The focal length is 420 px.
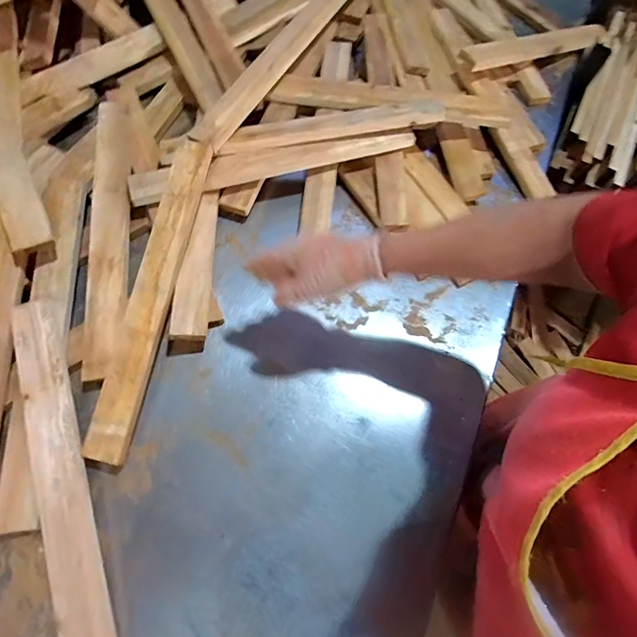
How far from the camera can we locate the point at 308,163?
735mm

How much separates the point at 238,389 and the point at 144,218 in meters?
0.33

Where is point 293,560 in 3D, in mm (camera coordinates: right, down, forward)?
(-30, 308, 554)

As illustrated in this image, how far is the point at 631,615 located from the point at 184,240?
24.50 inches

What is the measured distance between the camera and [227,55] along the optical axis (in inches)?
31.12

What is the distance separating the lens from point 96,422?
56.9cm

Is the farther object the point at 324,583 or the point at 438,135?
the point at 438,135

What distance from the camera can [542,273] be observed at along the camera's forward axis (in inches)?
16.01

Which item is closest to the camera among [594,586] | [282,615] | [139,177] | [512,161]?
[594,586]

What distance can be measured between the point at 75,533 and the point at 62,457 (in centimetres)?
9.2

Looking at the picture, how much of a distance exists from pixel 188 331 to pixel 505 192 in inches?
25.99

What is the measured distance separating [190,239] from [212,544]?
42.6cm

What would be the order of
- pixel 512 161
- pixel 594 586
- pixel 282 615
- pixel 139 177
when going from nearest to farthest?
pixel 594 586 < pixel 282 615 < pixel 139 177 < pixel 512 161

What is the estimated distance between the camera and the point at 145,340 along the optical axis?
595 mm

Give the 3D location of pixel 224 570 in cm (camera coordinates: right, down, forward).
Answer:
(-11.7, 31.7, 55.1)

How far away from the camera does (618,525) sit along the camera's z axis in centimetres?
21.0

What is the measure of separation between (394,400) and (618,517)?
408 mm

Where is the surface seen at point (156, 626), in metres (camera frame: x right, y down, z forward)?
(-0.190, 0.364, 0.528)

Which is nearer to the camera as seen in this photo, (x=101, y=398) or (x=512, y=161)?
(x=101, y=398)

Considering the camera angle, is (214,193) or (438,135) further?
(438,135)

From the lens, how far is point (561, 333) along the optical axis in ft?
4.83

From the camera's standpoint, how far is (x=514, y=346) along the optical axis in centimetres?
143.9

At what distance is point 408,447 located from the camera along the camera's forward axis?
598 millimetres
